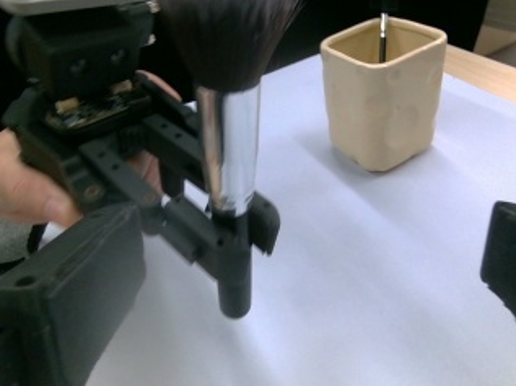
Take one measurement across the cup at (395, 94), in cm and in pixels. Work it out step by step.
Actual size ≈ 9.7 cm
Endpoints: (324, 94), (440, 94)
Size in the image = 440 - 324 = 116 px
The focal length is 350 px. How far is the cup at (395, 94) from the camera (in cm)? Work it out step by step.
Distance = focal length * actual size / size in the image = 350 * 9.7 / 116 = 29.3 cm
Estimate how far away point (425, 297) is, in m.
0.235
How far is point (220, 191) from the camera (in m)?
0.125
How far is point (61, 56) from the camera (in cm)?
14.5
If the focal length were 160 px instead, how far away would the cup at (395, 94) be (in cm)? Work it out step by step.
Distance = focal length * actual size / size in the image = 160 * 9.7 / 116 = 13.4 cm
